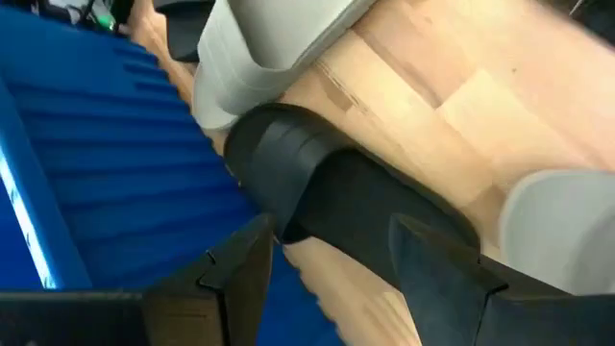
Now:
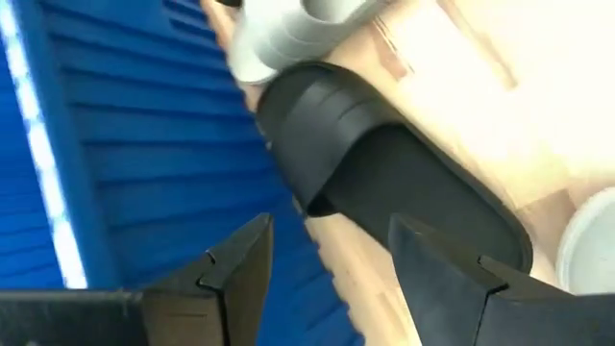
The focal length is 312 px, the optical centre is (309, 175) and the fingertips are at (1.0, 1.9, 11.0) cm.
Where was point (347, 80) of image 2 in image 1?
[301, 116]
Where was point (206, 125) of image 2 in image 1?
[177, 173]
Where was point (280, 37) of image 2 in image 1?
[236, 87]
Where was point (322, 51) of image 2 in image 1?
[275, 94]
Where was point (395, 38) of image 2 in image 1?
[337, 76]
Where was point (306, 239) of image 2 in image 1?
[286, 266]
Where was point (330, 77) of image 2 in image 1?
[286, 115]
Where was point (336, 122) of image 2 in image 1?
[297, 154]
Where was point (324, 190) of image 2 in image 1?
[296, 216]
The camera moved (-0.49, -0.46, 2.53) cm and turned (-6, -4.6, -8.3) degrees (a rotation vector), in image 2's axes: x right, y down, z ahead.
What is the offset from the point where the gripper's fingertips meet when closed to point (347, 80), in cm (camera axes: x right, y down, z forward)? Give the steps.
Same point in image 1: (301, 116)
Lens distortion: small, but the point shifts too little to triangulate reliably
Depth ≈ 24.6 cm
Right of the camera = (x − centre x) × depth / focal length = (347 − 309) × 24.6 / 312 = 3.0 cm
Down from the camera = (y − centre y) × depth / focal length = (80 − 175) × 24.6 / 312 = -7.5 cm
Offset = (right, down, depth) − fingertips = (3.0, -7.5, 24.6) − (1.0, 1.9, 11.0) = (2.0, -9.4, 13.6) cm
Between the fingers? no
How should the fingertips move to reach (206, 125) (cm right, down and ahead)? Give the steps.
Same point in image 1: (177, 173)
Lens distortion: small
With the camera's turn undone = (177, 173) rotated by (6, 4.6, 8.3) degrees = (208, 124)
Shift in x = 208 − 206 = 2 px, too small to triangulate
Depth ≈ 29.1 cm
Right of the camera = (x − centre x) × depth / focal length = (206 − 309) × 29.1 / 312 = -9.6 cm
Down from the camera = (y − centre y) × depth / focal length = (125 − 175) × 29.1 / 312 = -4.7 cm
Offset = (right, down, depth) − fingertips = (-9.6, -4.7, 29.1) − (1.0, 1.9, 11.0) = (-10.6, -6.6, 18.1) cm
Between the fingers? no
